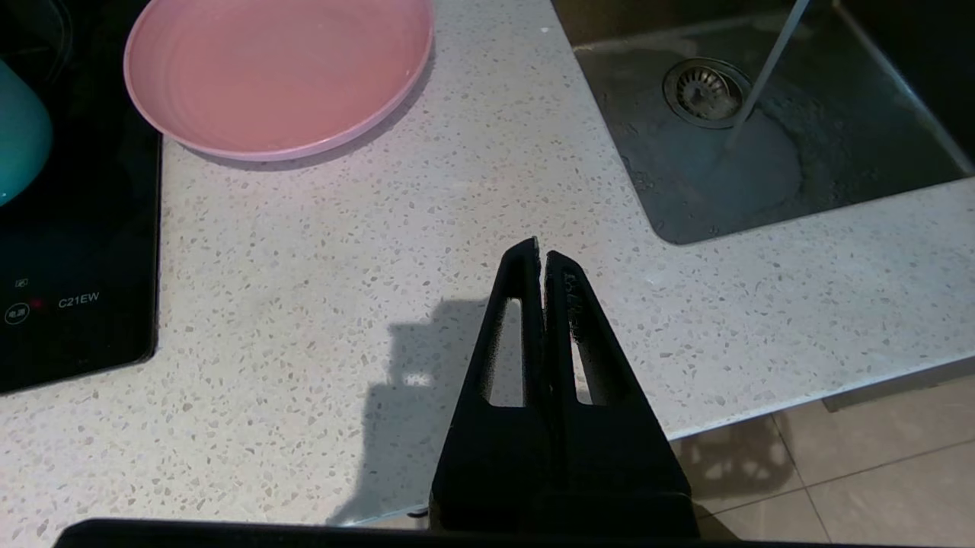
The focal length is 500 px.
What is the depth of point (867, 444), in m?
0.971
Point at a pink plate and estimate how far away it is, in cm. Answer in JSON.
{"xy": [265, 78], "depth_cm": 33.5}
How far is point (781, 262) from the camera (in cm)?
27.9
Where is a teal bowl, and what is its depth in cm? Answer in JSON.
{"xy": [25, 120], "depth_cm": 27.6}
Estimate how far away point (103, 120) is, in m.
0.320
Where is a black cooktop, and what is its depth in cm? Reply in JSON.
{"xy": [79, 223], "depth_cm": 28.5}
